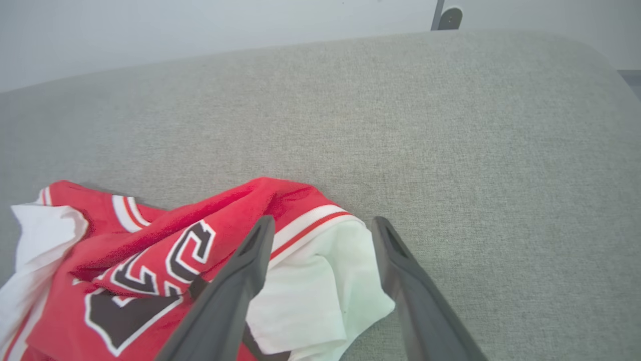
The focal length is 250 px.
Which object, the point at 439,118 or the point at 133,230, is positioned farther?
the point at 439,118

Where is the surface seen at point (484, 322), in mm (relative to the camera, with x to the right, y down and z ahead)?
(108, 94, 162)

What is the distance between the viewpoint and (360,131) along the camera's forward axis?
23.2cm

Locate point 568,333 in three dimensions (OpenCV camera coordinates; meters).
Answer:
(0.163, 0.101, 0.155)

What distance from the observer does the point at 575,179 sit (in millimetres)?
198

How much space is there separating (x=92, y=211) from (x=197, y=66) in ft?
0.701

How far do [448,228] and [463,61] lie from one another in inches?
7.72

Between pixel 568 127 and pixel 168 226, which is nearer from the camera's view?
pixel 168 226

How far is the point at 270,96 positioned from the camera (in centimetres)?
26.7

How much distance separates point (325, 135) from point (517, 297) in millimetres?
190

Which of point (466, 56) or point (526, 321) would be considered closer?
point (526, 321)

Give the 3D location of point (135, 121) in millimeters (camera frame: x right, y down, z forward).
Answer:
(-210, -67, 275)

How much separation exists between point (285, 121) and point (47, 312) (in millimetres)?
224

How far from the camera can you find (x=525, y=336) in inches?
6.16

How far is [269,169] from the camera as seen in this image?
22.3cm

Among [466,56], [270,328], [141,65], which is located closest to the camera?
[270,328]

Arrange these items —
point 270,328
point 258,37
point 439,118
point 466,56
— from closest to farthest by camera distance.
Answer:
point 270,328 < point 439,118 < point 466,56 < point 258,37

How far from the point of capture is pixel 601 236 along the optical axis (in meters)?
0.178

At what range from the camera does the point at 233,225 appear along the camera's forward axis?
14.3 cm

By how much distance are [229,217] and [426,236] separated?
141 millimetres

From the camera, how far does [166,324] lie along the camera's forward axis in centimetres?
13.8

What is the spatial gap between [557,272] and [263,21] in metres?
0.534

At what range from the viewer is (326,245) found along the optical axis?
16.0 centimetres
